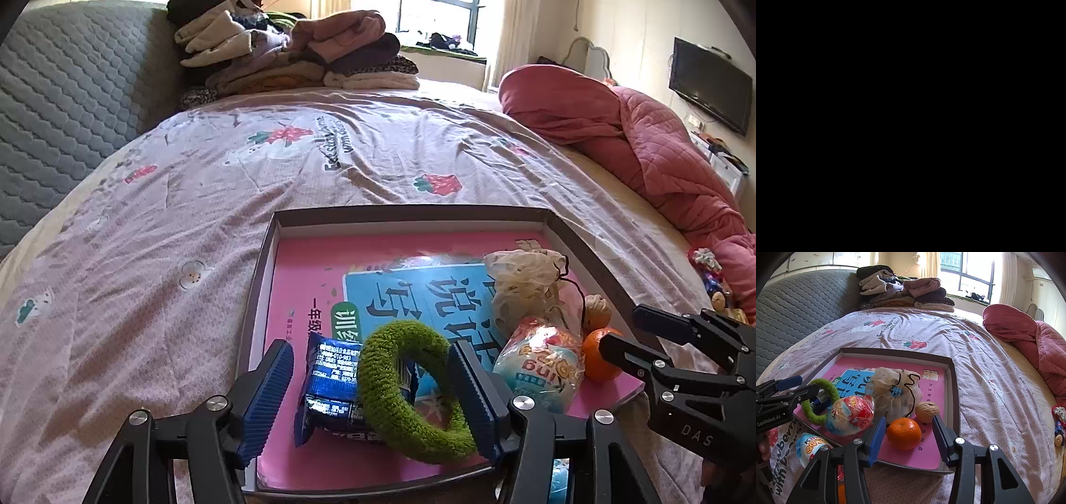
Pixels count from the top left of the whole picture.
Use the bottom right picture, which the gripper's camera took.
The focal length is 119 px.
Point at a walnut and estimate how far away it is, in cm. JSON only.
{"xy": [927, 410], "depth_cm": 15.0}
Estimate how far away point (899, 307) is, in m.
0.944
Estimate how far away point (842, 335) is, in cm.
41.7
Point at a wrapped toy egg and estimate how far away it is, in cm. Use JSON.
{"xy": [851, 415], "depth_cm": 11.9}
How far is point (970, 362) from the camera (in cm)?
29.3
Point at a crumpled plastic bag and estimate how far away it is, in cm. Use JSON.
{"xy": [895, 391], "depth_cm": 17.3}
